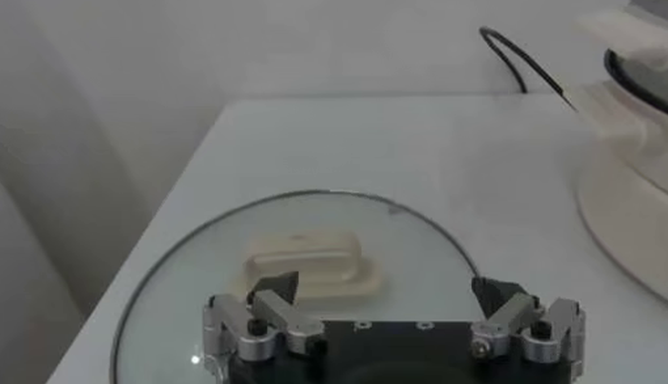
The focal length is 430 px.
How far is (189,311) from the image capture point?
0.341m

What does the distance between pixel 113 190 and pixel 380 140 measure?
49.6 cm

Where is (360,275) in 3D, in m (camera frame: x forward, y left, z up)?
(0.318, -0.020, -0.061)

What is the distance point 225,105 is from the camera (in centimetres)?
66.4

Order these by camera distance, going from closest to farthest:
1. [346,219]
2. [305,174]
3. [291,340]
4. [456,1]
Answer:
[291,340], [346,219], [305,174], [456,1]

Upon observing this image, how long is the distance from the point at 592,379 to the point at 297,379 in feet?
0.789

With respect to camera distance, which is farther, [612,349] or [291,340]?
[612,349]

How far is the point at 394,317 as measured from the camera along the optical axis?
0.324 meters

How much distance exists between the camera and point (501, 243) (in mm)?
386

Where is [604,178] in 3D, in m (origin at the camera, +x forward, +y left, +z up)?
(0.355, -0.234, 0.011)

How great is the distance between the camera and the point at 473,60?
0.606 metres

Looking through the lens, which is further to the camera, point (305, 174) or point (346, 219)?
point (305, 174)

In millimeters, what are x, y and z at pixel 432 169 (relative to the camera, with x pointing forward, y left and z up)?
(486, -113, 25)

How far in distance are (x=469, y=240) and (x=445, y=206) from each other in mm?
51

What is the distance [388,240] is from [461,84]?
1.128ft

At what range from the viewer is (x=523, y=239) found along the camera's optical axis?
389 mm

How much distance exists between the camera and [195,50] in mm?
618

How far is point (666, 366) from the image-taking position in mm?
283

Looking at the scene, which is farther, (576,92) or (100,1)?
(100,1)

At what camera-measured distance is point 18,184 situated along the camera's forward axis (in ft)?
2.517

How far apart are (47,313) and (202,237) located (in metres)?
0.479

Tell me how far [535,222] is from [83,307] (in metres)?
0.931

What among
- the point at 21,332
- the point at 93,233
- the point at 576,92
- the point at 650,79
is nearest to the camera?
the point at 650,79
